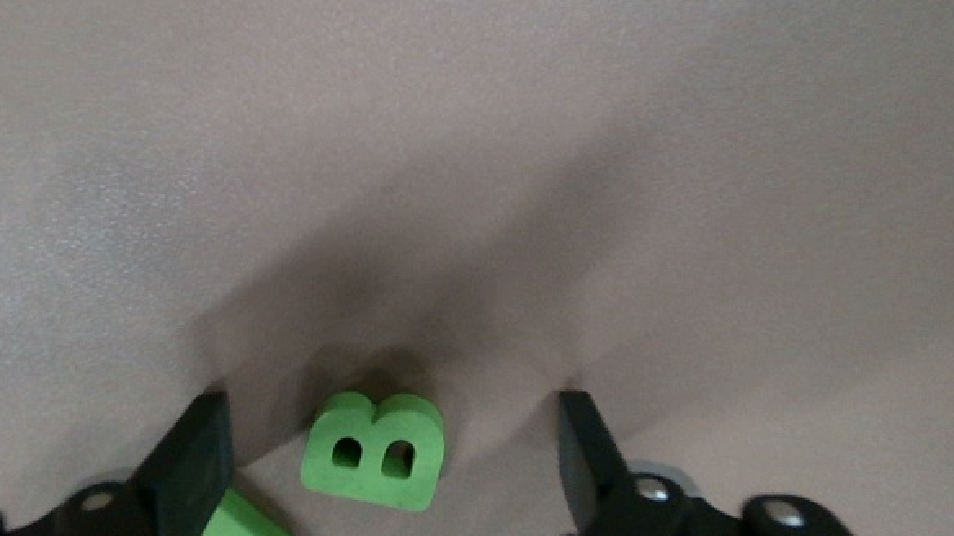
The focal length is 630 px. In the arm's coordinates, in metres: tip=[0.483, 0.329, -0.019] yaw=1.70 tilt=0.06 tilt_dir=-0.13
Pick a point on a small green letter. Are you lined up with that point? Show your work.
Small green letter: at (371, 455)
Going straight down, the gripper lands at: (393, 410)
Offset right in the picture ≈ -0.004 m
Offset up in the picture ≈ 0.002 m
Picture right, in the arm's axes = (cos(yaw), sin(yaw)) = (cos(1.70), sin(1.70)) = (-0.129, 0.992)
Picture up, in the arm's axes = (-sin(yaw), cos(yaw)) = (-0.992, -0.129)
Move = offset right × picture right + offset up × picture up = -0.004 × (-0.129, 0.992) + 0.002 × (-0.992, -0.129) = (-0.001, -0.004) m
Target = tip + move = (0.483, 0.329) + (-0.001, -0.004) = (0.482, 0.325) m
Distance to move = √((-0.001)² + (-0.004)²) = 0.004 m
Lined up (within 0.02 m)? 0.004 < 0.02, so yes
